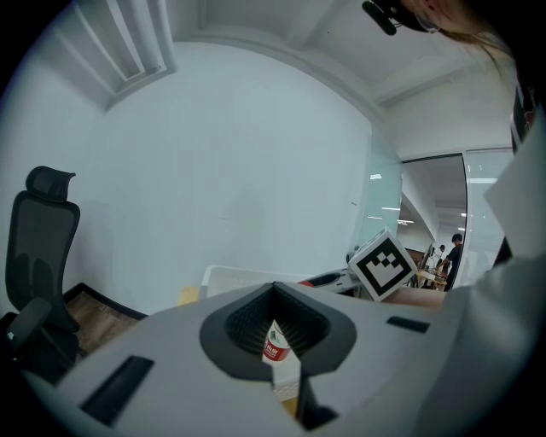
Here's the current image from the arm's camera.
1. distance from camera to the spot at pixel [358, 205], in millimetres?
1129 mm
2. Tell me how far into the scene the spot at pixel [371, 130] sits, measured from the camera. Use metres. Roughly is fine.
1.06 m
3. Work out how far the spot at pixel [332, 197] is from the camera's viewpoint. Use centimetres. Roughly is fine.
101 cm
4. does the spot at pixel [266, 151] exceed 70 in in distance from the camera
no
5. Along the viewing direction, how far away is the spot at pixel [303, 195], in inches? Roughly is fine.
36 in
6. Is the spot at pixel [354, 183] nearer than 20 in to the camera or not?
no
